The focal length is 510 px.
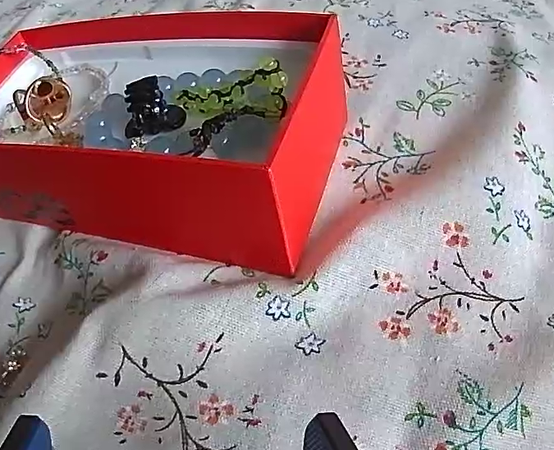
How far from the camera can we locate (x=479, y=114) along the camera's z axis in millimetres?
230

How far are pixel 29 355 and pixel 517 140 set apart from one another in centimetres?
23.1

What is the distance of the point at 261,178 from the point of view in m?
0.146

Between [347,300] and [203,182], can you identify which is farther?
[347,300]

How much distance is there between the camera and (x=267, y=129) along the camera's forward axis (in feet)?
0.566

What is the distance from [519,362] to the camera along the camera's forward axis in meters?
0.160

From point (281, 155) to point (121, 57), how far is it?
130 mm

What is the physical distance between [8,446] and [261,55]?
0.568 ft

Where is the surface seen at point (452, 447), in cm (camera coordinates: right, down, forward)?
(6.0, 6.9, 14.6)

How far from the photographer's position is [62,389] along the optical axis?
0.154m

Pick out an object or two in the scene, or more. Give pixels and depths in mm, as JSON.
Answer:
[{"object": "red box", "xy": [161, 202], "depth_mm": 174}]

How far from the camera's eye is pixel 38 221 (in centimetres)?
22.1

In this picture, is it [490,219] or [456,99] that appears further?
[456,99]

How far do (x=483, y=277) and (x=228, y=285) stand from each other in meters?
0.098

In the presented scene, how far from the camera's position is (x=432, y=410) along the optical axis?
15.4cm

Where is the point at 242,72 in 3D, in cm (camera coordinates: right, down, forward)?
(-1.2, -6.1, 19.6)

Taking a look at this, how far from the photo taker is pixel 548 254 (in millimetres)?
187
